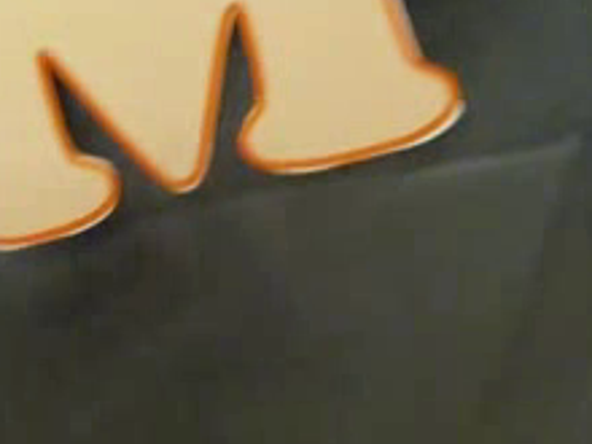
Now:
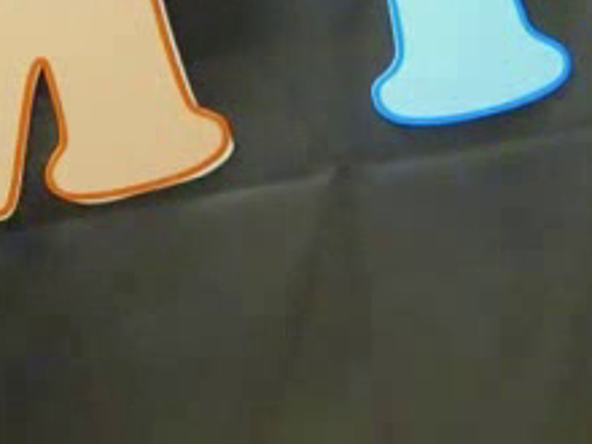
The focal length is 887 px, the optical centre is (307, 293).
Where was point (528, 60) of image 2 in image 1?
out of view
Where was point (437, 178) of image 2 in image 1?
out of view
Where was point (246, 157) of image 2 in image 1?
[475, 121]
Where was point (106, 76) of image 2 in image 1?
[312, 23]
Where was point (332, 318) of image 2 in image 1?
[575, 313]
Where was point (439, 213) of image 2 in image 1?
out of view
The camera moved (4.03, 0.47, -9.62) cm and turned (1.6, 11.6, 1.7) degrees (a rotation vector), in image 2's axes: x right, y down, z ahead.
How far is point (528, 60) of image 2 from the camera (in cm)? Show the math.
Match in image 1: out of view, so can't triangulate
Depth by eye ≈ 65.2 cm
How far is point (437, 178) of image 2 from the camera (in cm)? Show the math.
Match in image 1: out of view, so can't triangulate
Depth by eye ≈ 66.4 cm
